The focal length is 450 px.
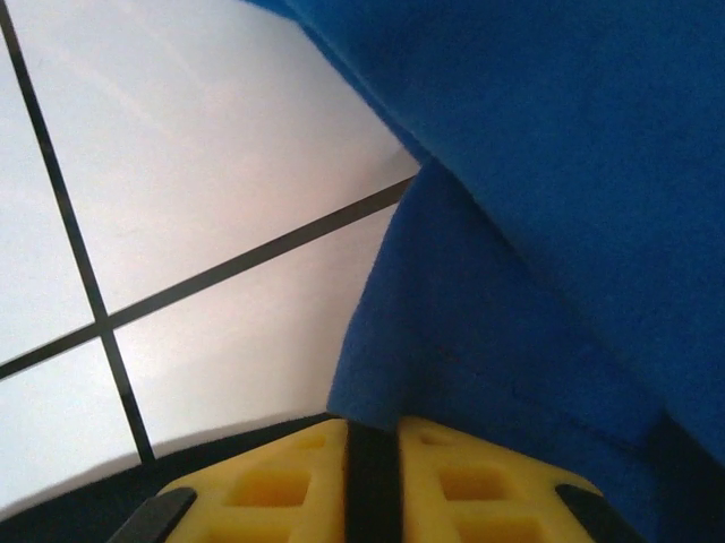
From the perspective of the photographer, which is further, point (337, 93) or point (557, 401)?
point (337, 93)

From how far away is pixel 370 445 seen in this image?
88 mm

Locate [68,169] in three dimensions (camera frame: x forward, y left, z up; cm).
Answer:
(11.6, 7.7, 2.8)

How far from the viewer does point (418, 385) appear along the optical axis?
0.282ft

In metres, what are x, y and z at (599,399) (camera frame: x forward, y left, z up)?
(0.080, -0.043, -0.022)

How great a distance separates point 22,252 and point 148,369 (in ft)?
0.160

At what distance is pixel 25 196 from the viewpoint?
11.8 cm

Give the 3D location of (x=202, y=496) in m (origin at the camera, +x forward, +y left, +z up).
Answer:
(0.062, 0.022, -0.030)

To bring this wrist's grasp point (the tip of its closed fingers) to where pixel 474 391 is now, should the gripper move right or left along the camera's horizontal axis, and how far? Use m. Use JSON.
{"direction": "right", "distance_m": 0.019}

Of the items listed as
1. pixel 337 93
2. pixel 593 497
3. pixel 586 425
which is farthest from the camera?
pixel 337 93

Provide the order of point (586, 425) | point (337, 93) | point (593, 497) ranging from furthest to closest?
1. point (337, 93)
2. point (586, 425)
3. point (593, 497)

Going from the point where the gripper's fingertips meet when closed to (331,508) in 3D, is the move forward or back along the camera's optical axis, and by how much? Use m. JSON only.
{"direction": "back", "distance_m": 0.034}

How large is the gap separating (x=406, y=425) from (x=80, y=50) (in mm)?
125

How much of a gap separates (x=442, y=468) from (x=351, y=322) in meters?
0.033

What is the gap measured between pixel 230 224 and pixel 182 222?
0.042 feet

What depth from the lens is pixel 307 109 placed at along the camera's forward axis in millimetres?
104

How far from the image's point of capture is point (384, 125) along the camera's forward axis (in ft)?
0.328

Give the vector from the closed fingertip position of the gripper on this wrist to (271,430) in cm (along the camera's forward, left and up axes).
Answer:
(0.9, 2.3, -0.1)

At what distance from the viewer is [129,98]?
113 mm

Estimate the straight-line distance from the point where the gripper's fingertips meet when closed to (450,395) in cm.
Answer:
2.0

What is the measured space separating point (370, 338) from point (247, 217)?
1.69 inches

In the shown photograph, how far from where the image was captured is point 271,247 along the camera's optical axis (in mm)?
104

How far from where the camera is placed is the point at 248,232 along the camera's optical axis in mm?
105

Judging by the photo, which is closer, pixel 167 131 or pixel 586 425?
pixel 586 425

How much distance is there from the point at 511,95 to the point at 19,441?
141 millimetres

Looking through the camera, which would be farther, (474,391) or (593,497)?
(474,391)

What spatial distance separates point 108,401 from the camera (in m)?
0.111
